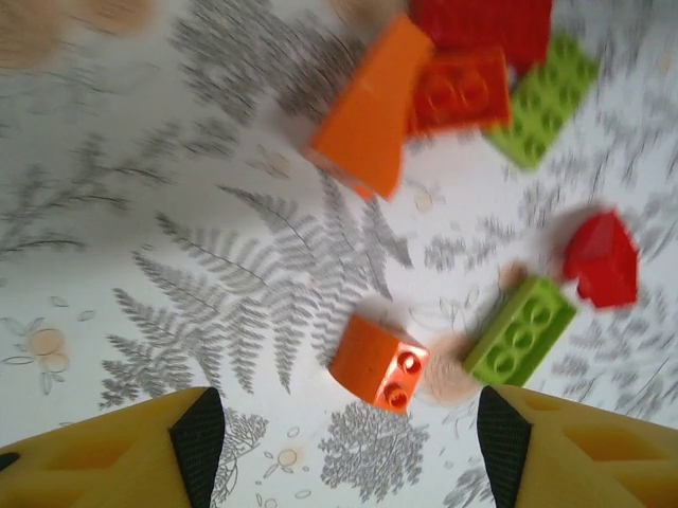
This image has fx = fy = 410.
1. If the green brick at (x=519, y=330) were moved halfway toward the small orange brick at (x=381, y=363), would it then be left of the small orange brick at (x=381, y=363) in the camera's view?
no
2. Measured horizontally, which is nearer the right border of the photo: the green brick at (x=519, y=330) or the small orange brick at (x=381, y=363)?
the green brick
